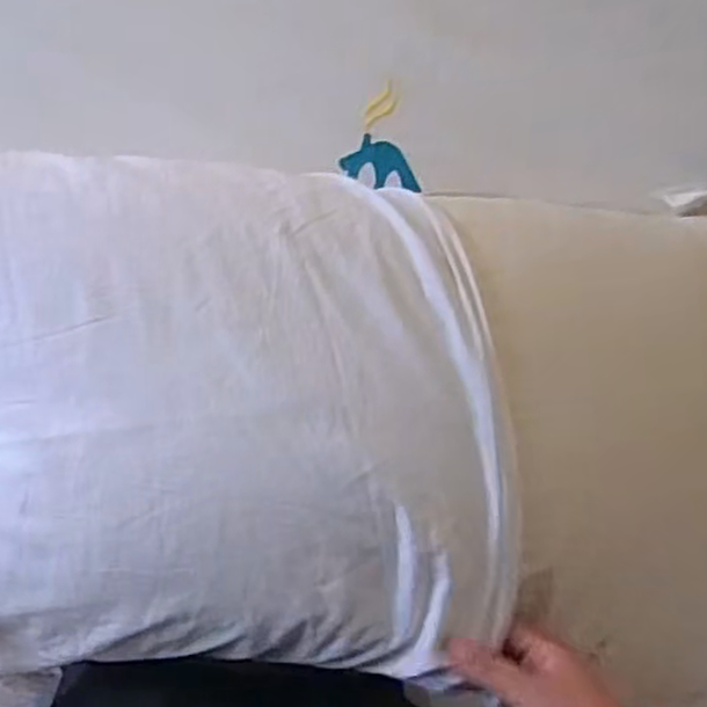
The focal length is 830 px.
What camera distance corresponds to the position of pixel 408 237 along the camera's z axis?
60.0 cm

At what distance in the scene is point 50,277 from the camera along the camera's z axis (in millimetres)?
548

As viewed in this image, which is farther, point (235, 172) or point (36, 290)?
point (235, 172)

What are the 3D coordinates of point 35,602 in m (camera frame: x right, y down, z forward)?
(-0.219, 0.172, 0.548)

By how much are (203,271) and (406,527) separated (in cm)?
21.2

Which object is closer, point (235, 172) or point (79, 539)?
point (79, 539)

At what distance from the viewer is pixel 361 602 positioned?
0.565 meters

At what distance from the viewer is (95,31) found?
2.585 ft

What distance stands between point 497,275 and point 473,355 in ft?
0.221

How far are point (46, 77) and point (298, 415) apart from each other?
484 mm

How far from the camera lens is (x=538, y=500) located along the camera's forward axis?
585 mm

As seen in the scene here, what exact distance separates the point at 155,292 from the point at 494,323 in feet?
0.750

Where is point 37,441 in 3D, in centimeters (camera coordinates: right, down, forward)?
(-21.3, 5.9, 53.3)

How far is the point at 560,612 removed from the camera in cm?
60.3

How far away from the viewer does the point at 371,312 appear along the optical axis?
56.7 cm

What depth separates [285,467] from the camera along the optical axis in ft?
1.779

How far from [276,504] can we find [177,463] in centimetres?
6.9

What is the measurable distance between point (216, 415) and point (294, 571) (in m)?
0.114

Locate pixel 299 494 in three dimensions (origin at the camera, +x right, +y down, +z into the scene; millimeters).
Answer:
(-37, 90, 543)

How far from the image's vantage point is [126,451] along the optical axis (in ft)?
1.751
